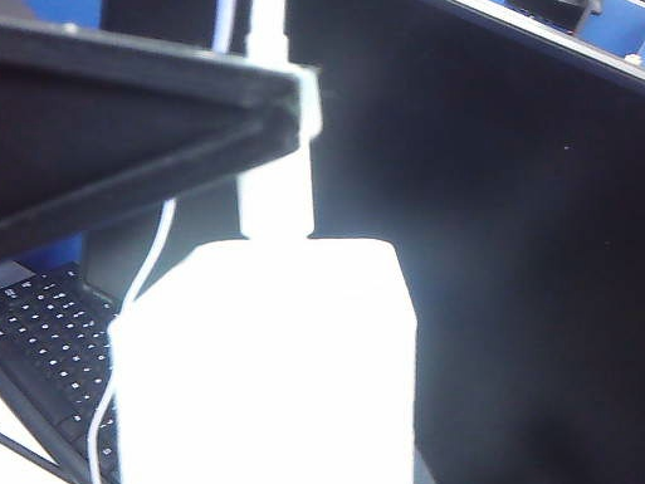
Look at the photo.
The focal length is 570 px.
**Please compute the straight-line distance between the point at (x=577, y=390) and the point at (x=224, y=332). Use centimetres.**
38.1cm

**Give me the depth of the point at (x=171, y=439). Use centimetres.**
7.2cm

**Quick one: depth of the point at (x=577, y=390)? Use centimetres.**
38.7cm

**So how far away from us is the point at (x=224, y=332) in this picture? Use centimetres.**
6.7cm

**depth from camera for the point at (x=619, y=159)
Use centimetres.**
30.5cm

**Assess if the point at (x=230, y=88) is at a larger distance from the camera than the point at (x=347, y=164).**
No

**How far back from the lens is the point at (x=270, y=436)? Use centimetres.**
7.0cm

